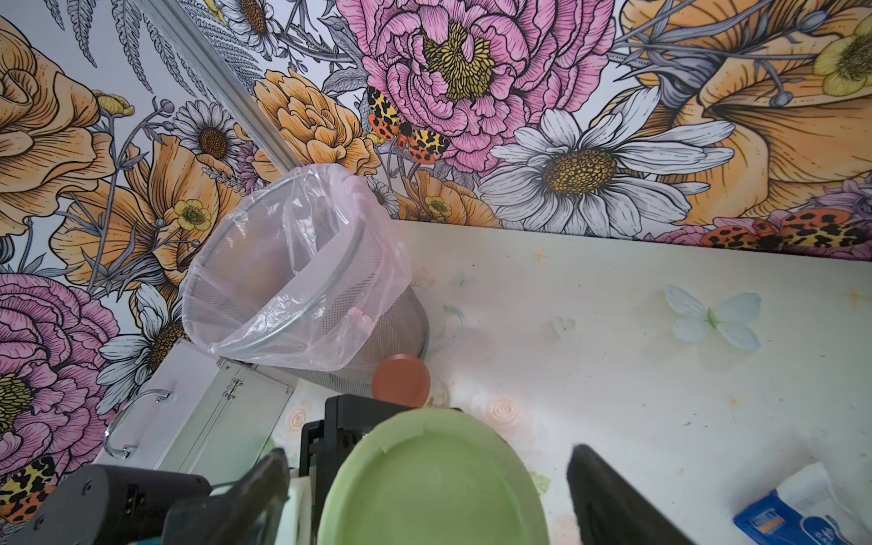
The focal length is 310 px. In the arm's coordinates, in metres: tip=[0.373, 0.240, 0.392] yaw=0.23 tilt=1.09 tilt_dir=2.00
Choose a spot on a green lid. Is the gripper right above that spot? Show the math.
Green lid: pixel (431, 483)
Where the gripper would land: (452, 467)
Error right in the image ≈ -0.008 m
Error up in the image ≈ -0.004 m
Image right, in the arm's axes = (cos(yaw), sin(yaw)) = (cos(0.23), sin(0.23)) = (0.974, 0.228)
Image up, in the arm's axes = (-sin(yaw), cos(yaw)) = (-0.228, 0.974)
Move = error right × image right + error up × image up = -0.008 × (0.974, 0.228) + (-0.004) × (-0.228, 0.974) = (-0.007, -0.006) m
New position = tip + move = (0.373, 0.240) + (-0.007, -0.006) = (0.366, 0.234) m
Distance to move = √((-0.007)² + (-0.006)²) = 0.009 m
Lined up (within 0.02 m)? 0.009 < 0.02, so yes
